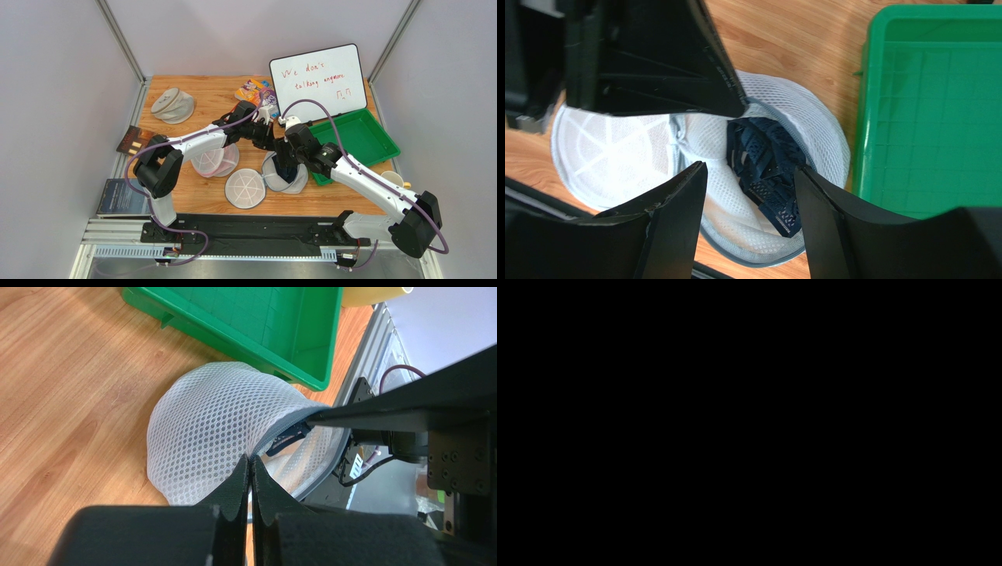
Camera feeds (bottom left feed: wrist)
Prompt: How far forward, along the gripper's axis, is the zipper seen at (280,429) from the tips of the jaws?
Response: 0.013 m or so.

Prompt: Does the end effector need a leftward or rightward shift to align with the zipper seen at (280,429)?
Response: It's right for the zipper seen at (280,429).

